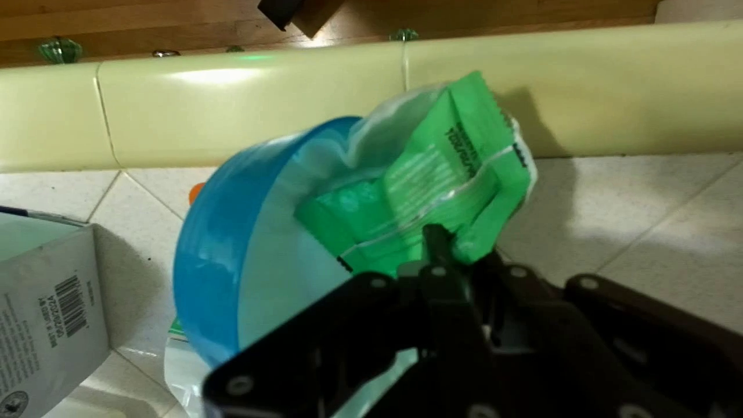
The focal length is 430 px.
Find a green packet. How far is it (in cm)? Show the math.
Position in the image: (457, 180)
Edge pixels: (346, 267), (518, 128)
Apparent size = sqrt((518 - 346)^2 + (267 - 128)^2) = 221 px
Actual size: about 8.3 cm
Distance from the camera = focal length * actual size / apparent size = 430 * 8.3 / 221 = 16.1 cm
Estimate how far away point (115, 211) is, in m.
0.240
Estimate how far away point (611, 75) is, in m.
0.182
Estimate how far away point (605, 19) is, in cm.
96.6
